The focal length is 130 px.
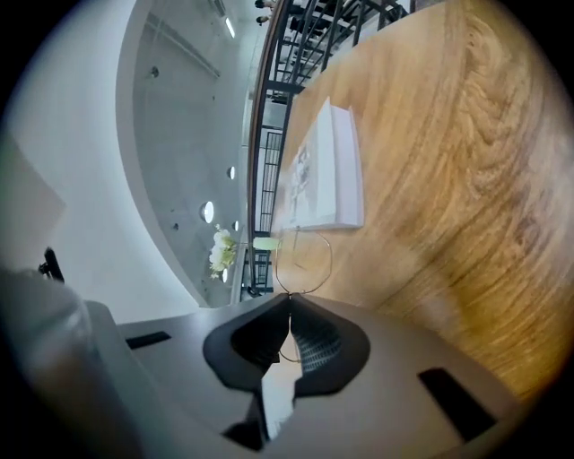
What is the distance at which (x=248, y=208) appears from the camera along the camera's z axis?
115.9 cm

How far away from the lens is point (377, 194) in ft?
0.37

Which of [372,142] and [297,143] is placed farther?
[297,143]

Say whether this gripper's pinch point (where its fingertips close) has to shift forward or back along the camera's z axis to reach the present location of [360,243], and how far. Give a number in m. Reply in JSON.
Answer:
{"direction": "forward", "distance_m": 0.029}

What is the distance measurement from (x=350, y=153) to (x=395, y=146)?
0.05 metres

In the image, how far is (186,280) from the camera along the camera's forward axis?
6.237 ft

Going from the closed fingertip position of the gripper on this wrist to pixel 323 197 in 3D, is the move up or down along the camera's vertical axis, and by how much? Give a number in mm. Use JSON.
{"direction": "up", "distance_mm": 90}

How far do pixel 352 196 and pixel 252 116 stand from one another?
3.121 ft

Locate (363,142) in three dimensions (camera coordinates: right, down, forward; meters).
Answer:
(0.085, -0.097, 0.127)

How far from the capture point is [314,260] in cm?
25.6

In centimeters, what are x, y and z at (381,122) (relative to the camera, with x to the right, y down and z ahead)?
(9.2, -10.5, 9.8)

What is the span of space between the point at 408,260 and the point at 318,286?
172 mm

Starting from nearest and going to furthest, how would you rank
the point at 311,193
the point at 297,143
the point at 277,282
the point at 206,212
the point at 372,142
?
the point at 372,142 → the point at 311,193 → the point at 297,143 → the point at 277,282 → the point at 206,212

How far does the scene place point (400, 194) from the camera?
88mm

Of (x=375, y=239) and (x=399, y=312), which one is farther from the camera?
(x=375, y=239)

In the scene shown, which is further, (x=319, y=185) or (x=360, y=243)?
(x=319, y=185)

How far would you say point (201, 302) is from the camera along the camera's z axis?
2.43m

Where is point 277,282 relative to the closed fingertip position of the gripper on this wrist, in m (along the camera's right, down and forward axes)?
(-0.053, 0.235, 0.587)

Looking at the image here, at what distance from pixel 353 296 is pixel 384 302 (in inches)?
1.74

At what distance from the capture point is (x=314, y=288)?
0.25 metres

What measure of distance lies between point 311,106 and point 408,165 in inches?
14.25

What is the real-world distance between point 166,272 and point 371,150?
249.1 cm

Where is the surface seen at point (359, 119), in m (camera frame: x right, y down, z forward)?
(0.087, -0.135, 0.129)

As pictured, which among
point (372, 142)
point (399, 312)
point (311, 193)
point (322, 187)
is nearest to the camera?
point (399, 312)

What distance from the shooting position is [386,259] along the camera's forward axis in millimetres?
100

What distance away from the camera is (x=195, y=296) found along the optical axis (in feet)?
7.17

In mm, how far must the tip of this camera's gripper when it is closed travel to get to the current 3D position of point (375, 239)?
98
